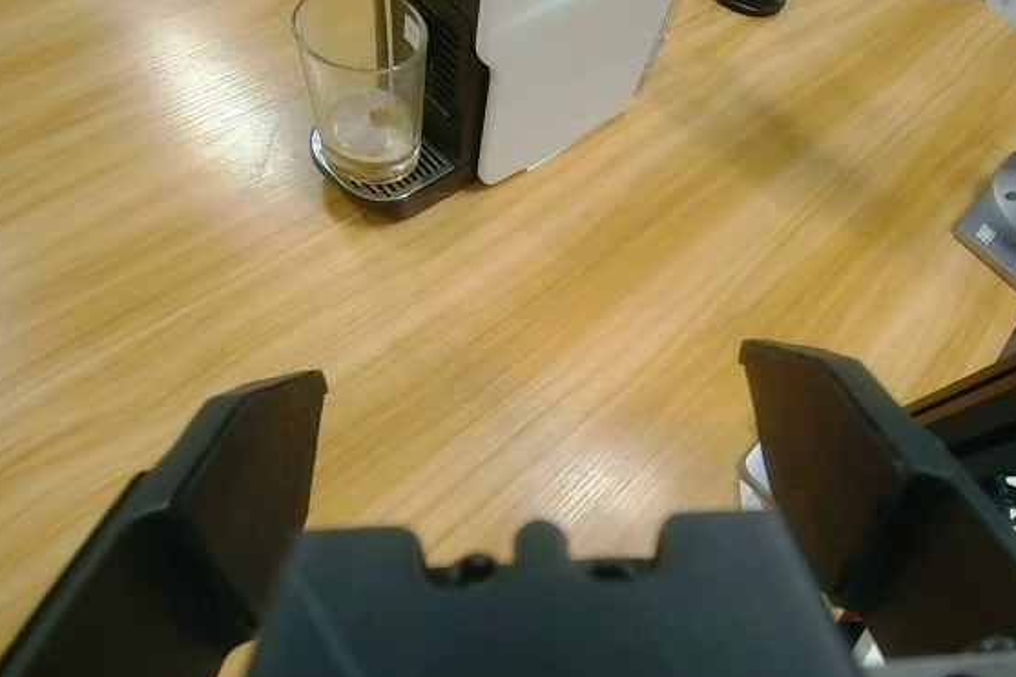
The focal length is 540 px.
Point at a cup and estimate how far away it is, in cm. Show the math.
Position in the image: (360, 35)
Endpoints: (309, 96), (424, 69)
Apparent size = sqrt((424 - 309)^2 + (96 - 69)^2) = 118 px
Actual size ≈ 6.7 cm
Distance from the camera = focal length * actual size / apparent size = 540 * 6.7 / 118 = 30.7 cm
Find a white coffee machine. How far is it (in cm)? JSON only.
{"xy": [546, 30], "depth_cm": 31.9}
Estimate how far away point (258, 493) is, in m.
0.094
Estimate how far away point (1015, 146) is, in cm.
59.3
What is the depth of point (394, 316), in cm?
35.5
